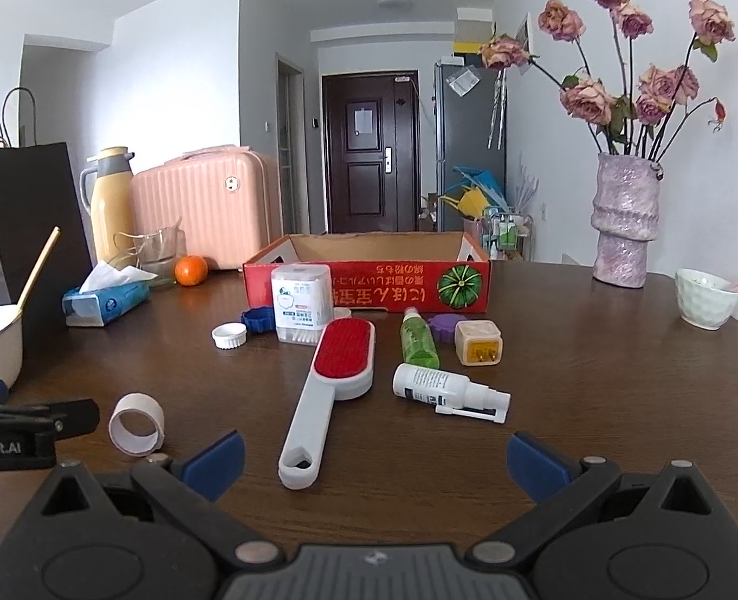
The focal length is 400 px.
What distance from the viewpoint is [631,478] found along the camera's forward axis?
0.237ft

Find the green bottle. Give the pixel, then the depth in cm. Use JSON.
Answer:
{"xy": [419, 339], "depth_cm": 38.4}

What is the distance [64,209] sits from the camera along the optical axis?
567 millimetres

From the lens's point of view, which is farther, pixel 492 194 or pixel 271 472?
pixel 492 194

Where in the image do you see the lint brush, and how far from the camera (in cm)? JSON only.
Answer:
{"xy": [330, 397], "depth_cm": 31.6}

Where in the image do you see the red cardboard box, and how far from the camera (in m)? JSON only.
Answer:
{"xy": [371, 286], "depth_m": 0.526}

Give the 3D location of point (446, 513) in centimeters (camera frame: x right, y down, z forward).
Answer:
(4.7, 12.9, 21.8)

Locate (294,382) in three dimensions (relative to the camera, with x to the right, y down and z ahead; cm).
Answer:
(-7.2, 7.8, 37.7)

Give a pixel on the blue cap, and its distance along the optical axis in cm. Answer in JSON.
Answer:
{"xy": [259, 320], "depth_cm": 47.4}

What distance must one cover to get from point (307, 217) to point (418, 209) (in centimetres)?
144.4

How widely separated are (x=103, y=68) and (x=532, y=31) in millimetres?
3529

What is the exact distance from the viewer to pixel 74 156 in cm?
299.1

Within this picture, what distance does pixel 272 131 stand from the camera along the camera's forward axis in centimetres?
344.2

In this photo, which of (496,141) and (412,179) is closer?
(496,141)

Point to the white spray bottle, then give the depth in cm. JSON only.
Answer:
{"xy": [444, 389], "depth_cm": 31.5}

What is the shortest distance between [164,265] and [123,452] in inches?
20.58

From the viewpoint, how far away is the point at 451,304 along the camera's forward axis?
52.7cm

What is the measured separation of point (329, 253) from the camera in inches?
29.52

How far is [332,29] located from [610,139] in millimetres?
4645

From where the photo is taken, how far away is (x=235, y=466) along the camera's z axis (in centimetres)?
11.7

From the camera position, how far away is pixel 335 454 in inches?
10.86

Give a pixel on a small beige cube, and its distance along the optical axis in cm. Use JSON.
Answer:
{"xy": [478, 349], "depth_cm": 38.5}

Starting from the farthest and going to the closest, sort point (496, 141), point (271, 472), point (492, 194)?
point (496, 141), point (492, 194), point (271, 472)
